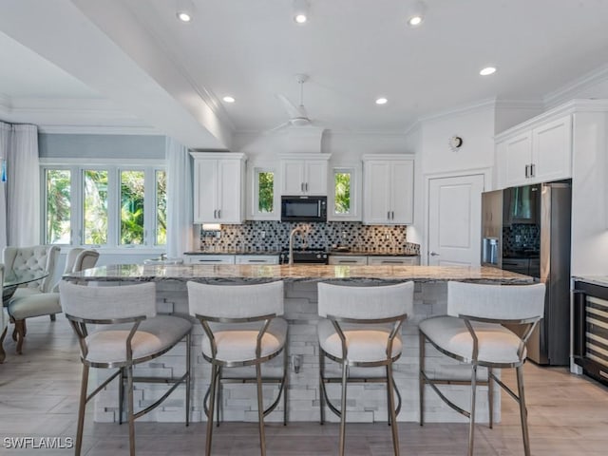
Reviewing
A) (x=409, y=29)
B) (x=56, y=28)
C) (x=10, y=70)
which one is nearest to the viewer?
(x=56, y=28)

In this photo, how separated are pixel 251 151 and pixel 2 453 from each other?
13.8 feet

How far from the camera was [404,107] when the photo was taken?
13.2 ft

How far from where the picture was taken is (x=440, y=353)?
2.15 meters

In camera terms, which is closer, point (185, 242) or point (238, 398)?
point (238, 398)

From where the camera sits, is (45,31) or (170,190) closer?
(45,31)

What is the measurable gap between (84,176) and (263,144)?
116 inches

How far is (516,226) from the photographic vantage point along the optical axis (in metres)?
3.08

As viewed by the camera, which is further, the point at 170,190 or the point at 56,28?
the point at 170,190

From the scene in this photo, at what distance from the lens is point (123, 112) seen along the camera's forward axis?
4.63 meters

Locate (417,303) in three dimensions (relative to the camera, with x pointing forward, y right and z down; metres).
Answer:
(2.16, 0.78, 0.52)

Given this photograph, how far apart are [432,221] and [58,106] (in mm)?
5524

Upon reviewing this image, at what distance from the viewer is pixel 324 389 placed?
6.61ft

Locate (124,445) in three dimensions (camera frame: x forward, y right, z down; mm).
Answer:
(1917, -1099, 1332)

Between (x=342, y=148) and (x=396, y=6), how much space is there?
2.93 metres

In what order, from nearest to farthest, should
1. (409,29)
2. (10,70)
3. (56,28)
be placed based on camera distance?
(56,28), (409,29), (10,70)

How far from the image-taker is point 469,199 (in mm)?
3908

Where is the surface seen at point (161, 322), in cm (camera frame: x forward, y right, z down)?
(195, -89, 59)

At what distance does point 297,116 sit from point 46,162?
4414 mm

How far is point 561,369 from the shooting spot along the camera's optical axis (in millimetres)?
2912

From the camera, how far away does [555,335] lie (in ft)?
9.57

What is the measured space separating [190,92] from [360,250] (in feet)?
10.9

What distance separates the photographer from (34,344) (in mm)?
3404
